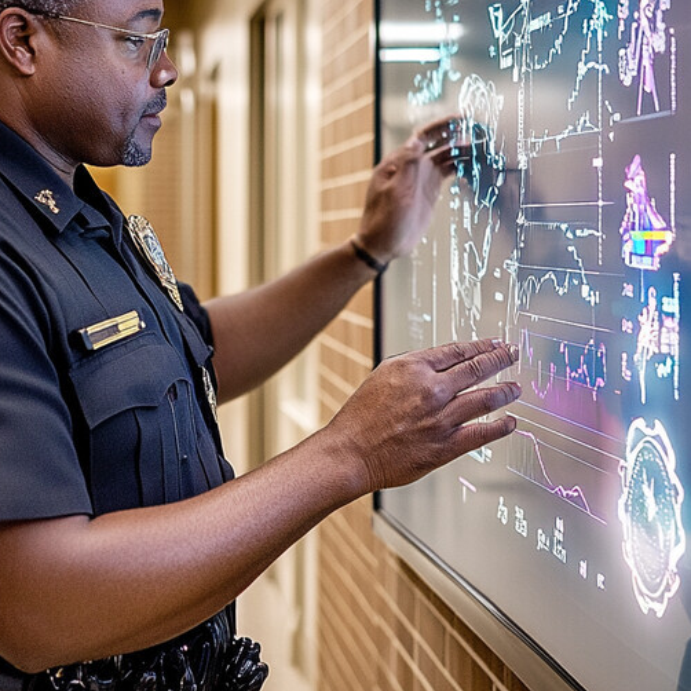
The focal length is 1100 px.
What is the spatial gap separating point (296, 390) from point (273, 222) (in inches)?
33.6

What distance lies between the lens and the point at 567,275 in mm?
1211

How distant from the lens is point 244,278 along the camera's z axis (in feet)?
16.6

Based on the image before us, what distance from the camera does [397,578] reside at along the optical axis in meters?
2.11

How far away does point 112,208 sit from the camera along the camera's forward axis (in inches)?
60.4

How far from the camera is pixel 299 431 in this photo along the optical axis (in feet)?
12.8

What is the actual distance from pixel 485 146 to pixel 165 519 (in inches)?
27.4

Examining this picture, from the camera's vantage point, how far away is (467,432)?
1.15 metres

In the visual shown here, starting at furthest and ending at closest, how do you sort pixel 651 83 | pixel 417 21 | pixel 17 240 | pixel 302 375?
pixel 302 375
pixel 417 21
pixel 17 240
pixel 651 83

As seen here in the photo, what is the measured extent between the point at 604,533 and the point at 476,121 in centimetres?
65

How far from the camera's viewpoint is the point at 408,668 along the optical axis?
6.79 feet

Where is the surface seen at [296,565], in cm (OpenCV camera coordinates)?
(-18, 79, 403)

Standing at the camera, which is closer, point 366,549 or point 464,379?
point 464,379

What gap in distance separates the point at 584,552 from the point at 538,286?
0.31 metres

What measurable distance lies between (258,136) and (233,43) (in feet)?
1.93

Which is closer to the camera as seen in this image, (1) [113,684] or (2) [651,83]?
(2) [651,83]

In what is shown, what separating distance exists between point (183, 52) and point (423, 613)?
5.72m

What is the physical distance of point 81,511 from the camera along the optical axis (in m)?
1.10

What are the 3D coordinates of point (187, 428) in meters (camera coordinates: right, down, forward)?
(-0.20, 0.10, 1.39)

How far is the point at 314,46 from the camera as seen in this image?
124 inches

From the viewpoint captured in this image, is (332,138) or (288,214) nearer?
(332,138)

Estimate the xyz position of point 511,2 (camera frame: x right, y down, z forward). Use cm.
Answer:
(21, -43, 136)

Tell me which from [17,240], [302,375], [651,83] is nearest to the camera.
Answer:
[651,83]
